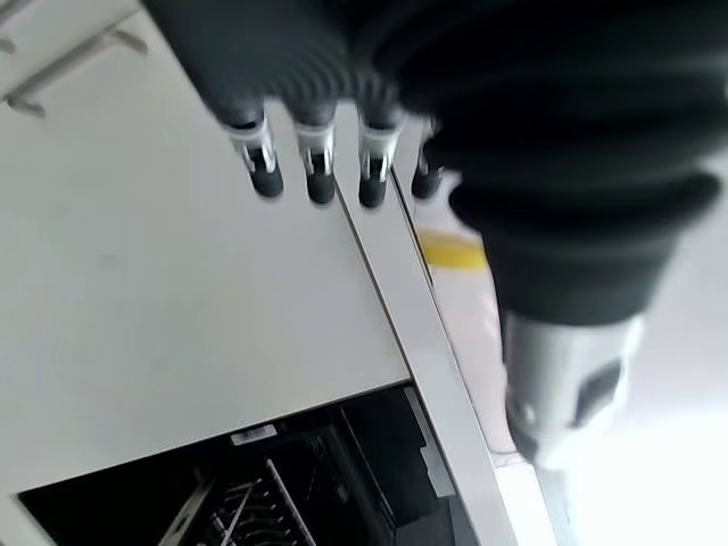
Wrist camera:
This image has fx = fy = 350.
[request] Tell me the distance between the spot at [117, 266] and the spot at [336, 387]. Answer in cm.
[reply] 26.9
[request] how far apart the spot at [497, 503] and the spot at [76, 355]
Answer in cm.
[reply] 50.6
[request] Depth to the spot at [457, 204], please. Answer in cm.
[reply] 7.1
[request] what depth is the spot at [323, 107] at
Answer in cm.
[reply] 9.4
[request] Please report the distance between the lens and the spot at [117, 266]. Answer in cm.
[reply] 38.0
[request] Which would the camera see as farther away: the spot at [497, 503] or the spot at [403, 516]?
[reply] spot at [403, 516]
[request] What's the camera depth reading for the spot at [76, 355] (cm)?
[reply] 41.7
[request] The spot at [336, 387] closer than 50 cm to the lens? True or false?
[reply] true
